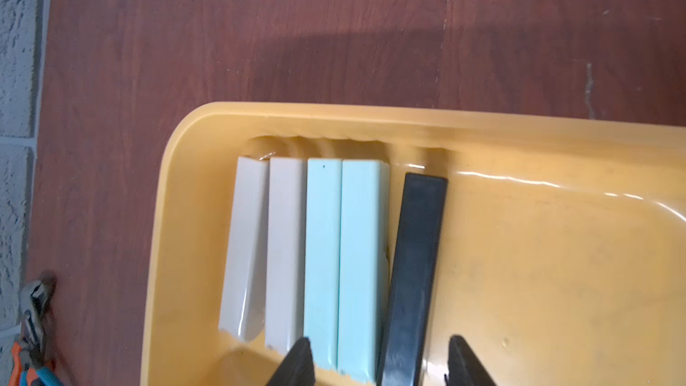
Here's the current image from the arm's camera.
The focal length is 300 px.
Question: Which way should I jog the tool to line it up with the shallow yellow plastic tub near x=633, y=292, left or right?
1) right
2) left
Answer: 1

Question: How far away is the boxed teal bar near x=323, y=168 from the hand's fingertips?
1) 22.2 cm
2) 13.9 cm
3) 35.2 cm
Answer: 2

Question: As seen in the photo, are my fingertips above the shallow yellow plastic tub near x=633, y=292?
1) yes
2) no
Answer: 2

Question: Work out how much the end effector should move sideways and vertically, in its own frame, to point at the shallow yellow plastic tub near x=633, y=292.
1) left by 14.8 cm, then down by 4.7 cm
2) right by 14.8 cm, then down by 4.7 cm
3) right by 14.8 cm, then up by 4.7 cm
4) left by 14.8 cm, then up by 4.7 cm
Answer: 2

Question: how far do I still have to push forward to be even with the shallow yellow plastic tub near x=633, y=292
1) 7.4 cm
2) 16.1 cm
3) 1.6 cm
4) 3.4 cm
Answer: 1

